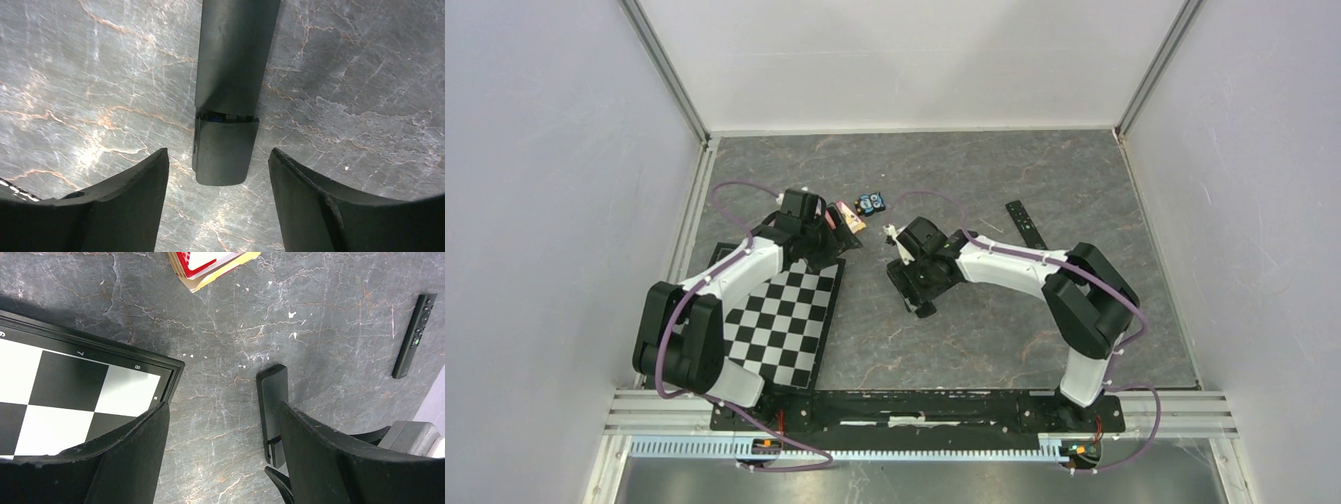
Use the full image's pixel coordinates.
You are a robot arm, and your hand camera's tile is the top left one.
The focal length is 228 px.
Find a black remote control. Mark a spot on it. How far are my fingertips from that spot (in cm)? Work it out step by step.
Where the fingertips would meet: at (219, 152), depth ≈ 15.0 cm
Black remote control: at (233, 68), depth ≈ 12.5 cm
Forward = object depth - fingertip depth = 12.5 - 15.0 = -2.5 cm
Right of the fingertips ≈ 0.8 cm
Down from the fingertips ≈ -4.9 cm
Straight-line distance = sqrt(forward^2 + right^2 + down^2) = sqrt((-2.5)^2 + 0.8^2 + (-4.9)^2) = 5.6 cm
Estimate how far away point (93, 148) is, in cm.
18.5
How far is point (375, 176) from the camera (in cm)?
16.3
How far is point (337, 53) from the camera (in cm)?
12.6
